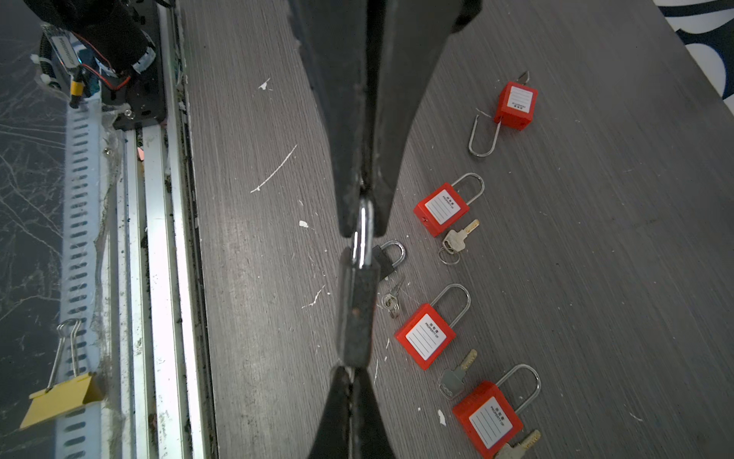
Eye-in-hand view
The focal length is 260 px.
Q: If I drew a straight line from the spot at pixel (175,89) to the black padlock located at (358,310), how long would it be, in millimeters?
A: 404 millimeters
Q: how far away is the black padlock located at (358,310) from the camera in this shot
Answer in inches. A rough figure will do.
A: 3 inches
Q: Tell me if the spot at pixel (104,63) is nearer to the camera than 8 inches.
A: no
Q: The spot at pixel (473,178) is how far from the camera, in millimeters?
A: 315 millimeters
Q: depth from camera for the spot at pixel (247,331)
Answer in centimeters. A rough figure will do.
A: 27 centimeters
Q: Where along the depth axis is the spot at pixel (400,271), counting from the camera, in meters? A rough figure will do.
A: 0.28 meters
